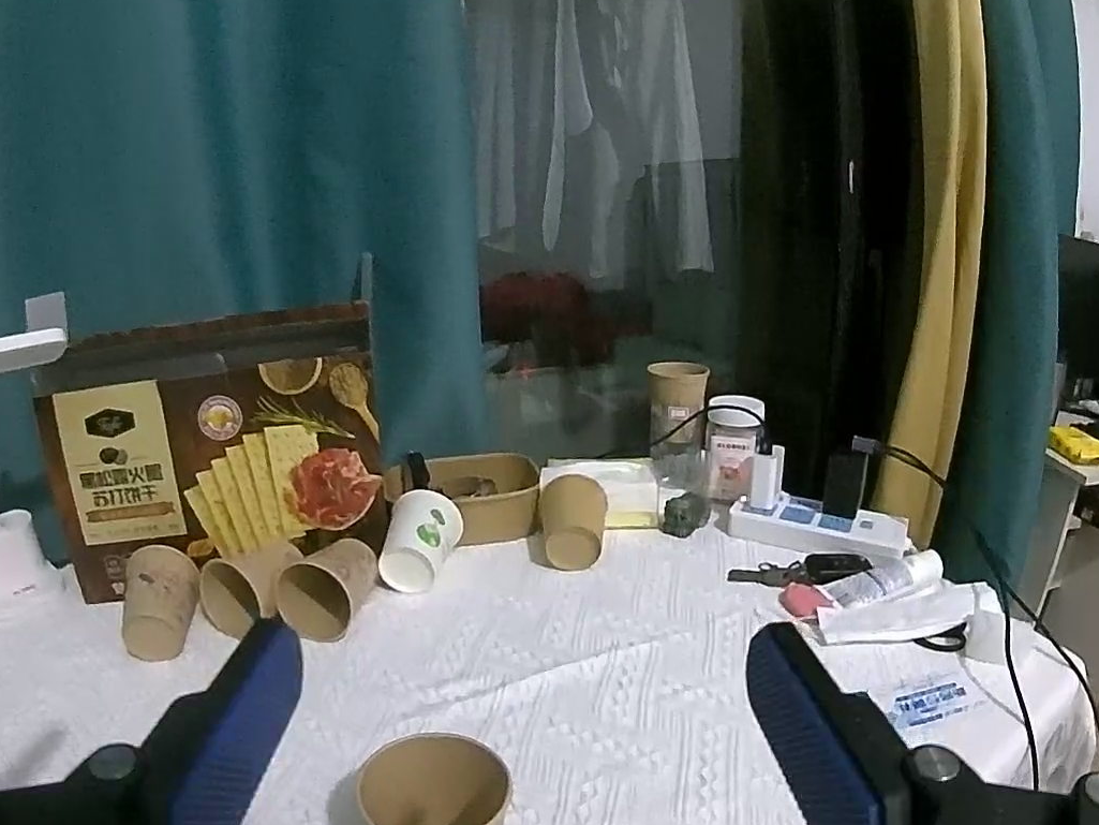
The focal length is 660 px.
Prompt: Do you know how wide the white cup at (424, 534) is?
a: 1.2 inches
b: 11.0 inches
c: 5.2 inches
d: 2.5 inches
Response: d

Prompt: Tell me the distance between the brown paper cup at (435, 796) and the white cup at (424, 534).
a: 64.5 inches
b: 36.9 inches
c: 12.1 inches
d: 21.1 inches
Response: c

Prompt: Measure longest side of the white cup at (424, 534).
a: 14.9 inches
b: 2.1 inches
c: 4.0 inches
d: 7.7 inches
Response: c

Prompt: What's the camera's distance to the brown paper cup at (435, 796)?
a: 8.2 inches
b: 5.3 inches
c: 12.5 inches
d: 3.5 inches
Response: c

